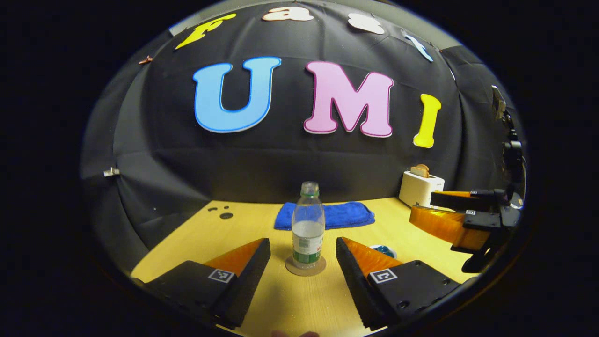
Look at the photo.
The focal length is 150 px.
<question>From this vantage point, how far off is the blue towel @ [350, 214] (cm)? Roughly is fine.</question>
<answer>It's 49 centimeters away.</answer>
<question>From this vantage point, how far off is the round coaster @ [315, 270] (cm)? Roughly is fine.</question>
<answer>It's 27 centimeters away.</answer>
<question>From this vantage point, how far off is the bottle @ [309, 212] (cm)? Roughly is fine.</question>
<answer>It's 23 centimeters away.</answer>
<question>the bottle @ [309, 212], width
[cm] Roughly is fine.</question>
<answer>Probably around 6 centimeters.</answer>
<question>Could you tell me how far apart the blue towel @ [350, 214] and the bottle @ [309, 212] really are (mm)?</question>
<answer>Estimated: 319 millimeters.</answer>
